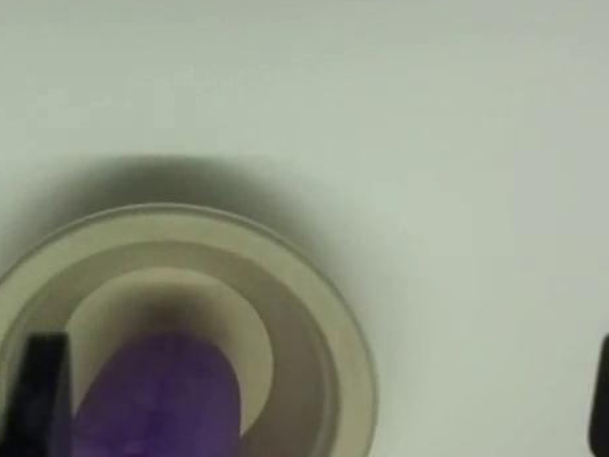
### So how far away from us is the plate at 348,390 in this picture (cm)? No need to be exact. Leave out the unit.
38

### what is distance of the surface at 201,323 to the camera
(in cm) No need to be exact. Leave out the unit.
39

### I'd like to know the distance between the surface at 201,323 and the plate at 348,390. (in cm) No need to be exact. Leave out the unit.
6

